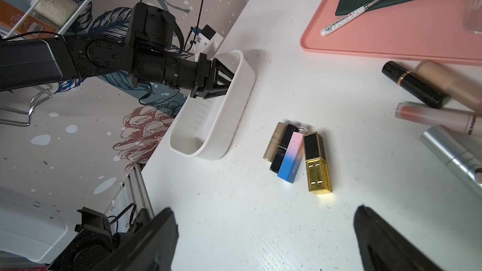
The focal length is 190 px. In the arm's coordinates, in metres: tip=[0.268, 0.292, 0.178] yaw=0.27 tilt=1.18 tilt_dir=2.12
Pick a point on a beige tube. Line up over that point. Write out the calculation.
Beige tube: pixel (468, 93)
Spot straight below the gripper: (349, 239)
Gap right in the image: about 0.154 m
Gap up in the image: about 0.113 m
Image right, in the arm's axes = (cos(yaw), sin(yaw)) = (cos(0.27), sin(0.27)) = (0.964, 0.267)
Image up, in the arm's axes = (-sin(yaw), cos(yaw)) = (-0.267, 0.964)
Move = gap right * image right + gap up * image up = 0.154 * (0.964, 0.267) + 0.113 * (-0.267, 0.964) = (0.118, 0.150) m
Goal = tip + move = (0.268, 0.292) + (0.118, 0.150) = (0.386, 0.442) m
Distance to move = sqrt(0.118^2 + 0.150^2) = 0.191 m
Lined up before the move (within 0.02 m)? 0.191 >= 0.02, so no
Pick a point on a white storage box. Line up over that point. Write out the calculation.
White storage box: pixel (206, 122)
Spot straight below the gripper: (349, 239)
Gap right in the image: about -0.302 m
Gap up in the image: about 0.251 m
Image right, in the arm's axes = (cos(yaw), sin(yaw)) = (cos(0.27), sin(0.27)) = (0.964, 0.267)
Image up, in the arm's axes = (-sin(yaw), cos(yaw)) = (-0.267, 0.964)
Move = gap right * image right + gap up * image up = -0.302 * (0.964, 0.267) + 0.251 * (-0.267, 0.964) = (-0.358, 0.161) m
Goal = tip + move = (0.268, 0.292) + (-0.358, 0.161) = (-0.090, 0.453) m
Distance to move = sqrt((-0.358)^2 + 0.161^2) = 0.393 m
Lined up before the move (within 0.02 m)? 0.393 >= 0.02, so no
